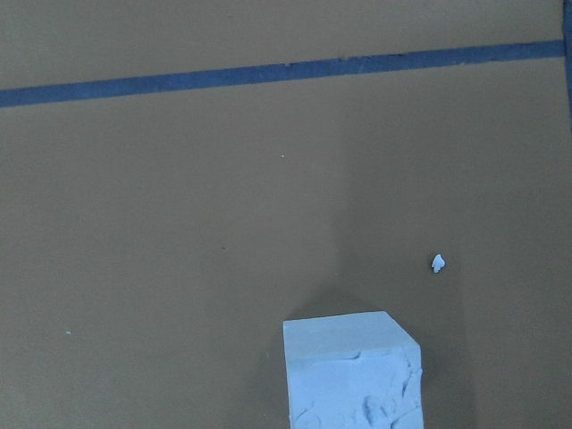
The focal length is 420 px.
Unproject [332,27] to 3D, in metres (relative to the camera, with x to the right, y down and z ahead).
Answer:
(0.027, -0.109, 0.240)

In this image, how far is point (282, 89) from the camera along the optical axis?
0.239m

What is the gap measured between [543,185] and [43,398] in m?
0.313

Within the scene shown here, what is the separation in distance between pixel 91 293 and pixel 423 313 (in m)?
0.190

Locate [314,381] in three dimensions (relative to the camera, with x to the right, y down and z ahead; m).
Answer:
(0.012, 0.070, 0.178)

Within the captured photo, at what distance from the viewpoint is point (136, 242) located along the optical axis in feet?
0.776

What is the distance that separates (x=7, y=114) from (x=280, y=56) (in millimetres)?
158

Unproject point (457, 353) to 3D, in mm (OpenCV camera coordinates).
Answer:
(99, 79, 241)

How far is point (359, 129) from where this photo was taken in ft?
0.787

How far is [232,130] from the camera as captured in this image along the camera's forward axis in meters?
0.238

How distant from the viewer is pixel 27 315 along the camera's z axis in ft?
0.770

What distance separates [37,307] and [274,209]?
14.5 centimetres

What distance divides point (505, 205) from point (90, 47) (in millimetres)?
255

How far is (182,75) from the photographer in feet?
0.777

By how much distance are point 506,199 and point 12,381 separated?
302mm

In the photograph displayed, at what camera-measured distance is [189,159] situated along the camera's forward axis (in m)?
0.237

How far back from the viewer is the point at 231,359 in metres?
0.238

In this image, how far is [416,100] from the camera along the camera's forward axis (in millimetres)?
241
